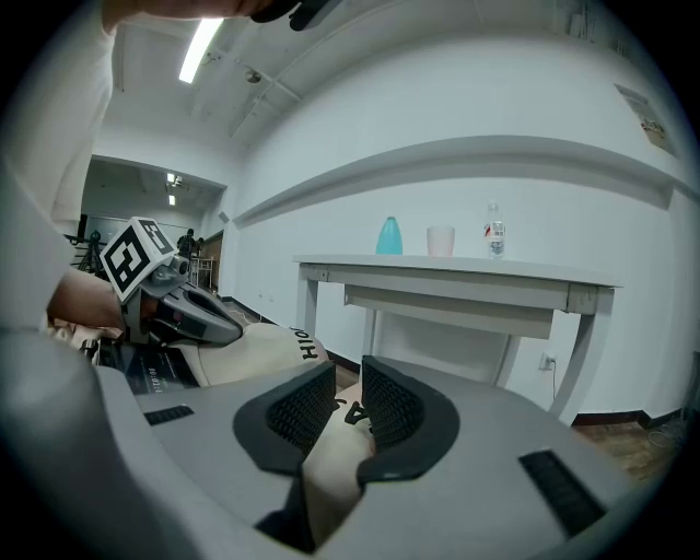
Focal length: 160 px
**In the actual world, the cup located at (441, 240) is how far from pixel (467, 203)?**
It comes to 609 mm.

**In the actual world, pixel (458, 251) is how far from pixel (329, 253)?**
It comes to 915 mm.

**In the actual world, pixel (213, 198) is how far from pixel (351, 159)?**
It comes to 4841 mm.

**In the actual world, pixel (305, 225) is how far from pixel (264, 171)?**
It comes to 1345 mm.

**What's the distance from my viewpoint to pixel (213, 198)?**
Somewhere near 3648 mm.

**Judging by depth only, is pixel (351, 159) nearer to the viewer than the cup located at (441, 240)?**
No

